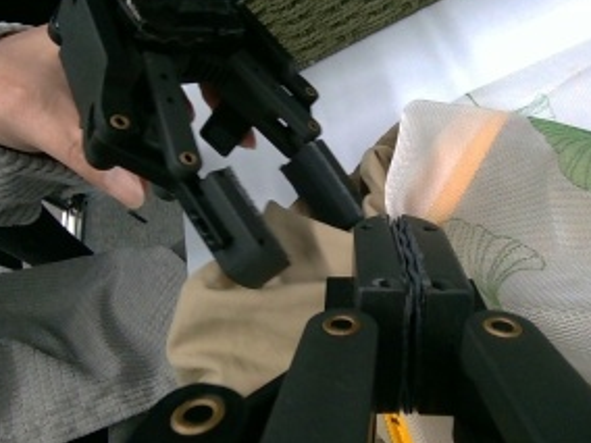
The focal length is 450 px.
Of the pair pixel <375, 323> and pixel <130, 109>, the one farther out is pixel <130, 109>.
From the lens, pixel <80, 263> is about 54.3 cm away.
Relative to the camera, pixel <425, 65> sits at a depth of 30.8 cm.
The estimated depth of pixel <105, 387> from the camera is 38.6 cm.
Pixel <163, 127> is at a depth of 15.7 cm.
